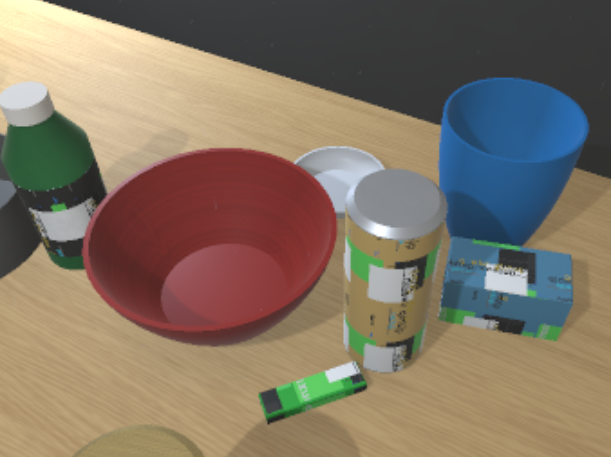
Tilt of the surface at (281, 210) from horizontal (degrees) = 61
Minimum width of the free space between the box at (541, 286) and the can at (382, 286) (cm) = 1.6
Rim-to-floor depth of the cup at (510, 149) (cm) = 10.3
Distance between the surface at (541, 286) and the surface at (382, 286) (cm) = 12.3
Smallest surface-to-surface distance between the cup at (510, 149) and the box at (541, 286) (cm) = 1.0
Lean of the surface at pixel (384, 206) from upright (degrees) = 90
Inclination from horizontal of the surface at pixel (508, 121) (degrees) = 85
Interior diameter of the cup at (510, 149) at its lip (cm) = 8.8
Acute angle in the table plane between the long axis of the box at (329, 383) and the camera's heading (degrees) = 72
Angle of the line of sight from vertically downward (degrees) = 44
